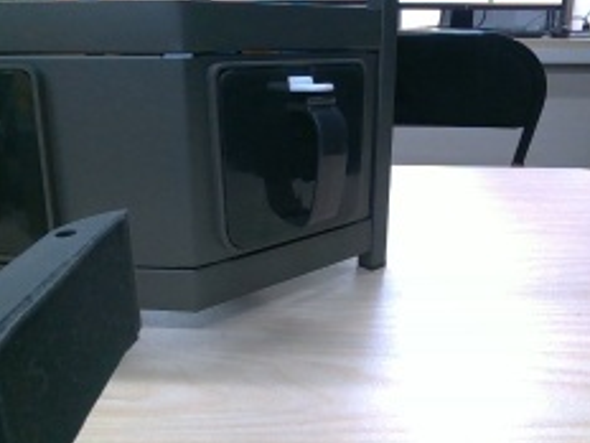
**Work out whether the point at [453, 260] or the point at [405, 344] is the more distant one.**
The point at [453, 260] is more distant.

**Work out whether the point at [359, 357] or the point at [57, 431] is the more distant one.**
The point at [359, 357] is more distant.

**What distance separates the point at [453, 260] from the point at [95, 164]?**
About 16.4 centimeters apart.

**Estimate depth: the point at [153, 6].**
Its depth is about 16.6 centimeters.

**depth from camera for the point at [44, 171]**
The depth is 18.6 centimeters.

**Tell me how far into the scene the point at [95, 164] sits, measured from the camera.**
Around 18.4 centimeters.

